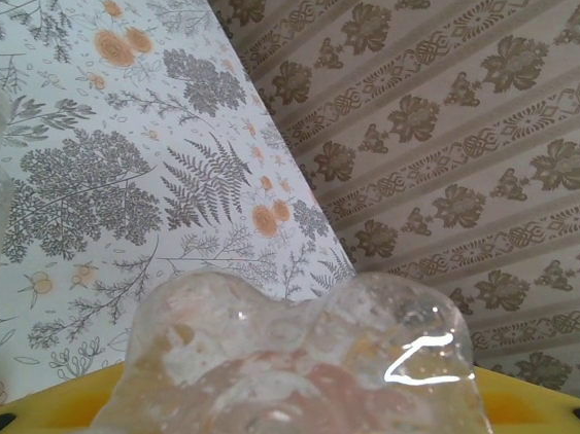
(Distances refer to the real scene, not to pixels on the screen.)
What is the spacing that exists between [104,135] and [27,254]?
12.9cm

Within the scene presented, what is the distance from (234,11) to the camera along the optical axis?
63.5 centimetres

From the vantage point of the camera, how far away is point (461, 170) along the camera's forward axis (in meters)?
0.551

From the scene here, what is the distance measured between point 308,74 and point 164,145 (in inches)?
11.81

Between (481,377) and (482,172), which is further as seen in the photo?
(482,172)

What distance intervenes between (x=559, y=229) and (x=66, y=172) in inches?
22.29

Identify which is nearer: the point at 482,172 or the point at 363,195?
the point at 482,172

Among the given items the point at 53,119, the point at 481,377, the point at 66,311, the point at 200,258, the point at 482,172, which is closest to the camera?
the point at 481,377

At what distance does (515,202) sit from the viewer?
532 millimetres

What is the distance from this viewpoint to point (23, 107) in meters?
0.299

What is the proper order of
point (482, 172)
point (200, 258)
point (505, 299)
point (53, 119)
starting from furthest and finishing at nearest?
1. point (505, 299)
2. point (482, 172)
3. point (200, 258)
4. point (53, 119)

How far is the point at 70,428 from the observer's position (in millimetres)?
60

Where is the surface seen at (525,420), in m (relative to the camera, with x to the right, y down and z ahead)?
(0.036, 0.031, 0.061)

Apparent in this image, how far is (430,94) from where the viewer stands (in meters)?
0.540

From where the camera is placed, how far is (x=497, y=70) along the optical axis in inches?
19.53

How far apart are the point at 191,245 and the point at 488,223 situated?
1.345 ft

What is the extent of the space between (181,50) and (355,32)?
0.796 feet

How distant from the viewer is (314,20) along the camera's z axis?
0.579 meters

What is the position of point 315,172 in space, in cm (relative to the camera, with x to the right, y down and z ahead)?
(4.2, -7.3, 65.6)

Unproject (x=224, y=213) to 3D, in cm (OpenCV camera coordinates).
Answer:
(-7.0, -0.4, 42.6)

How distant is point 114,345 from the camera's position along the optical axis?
0.284 m

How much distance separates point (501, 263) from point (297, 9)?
468 mm

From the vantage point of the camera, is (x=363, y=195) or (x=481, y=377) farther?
(x=363, y=195)
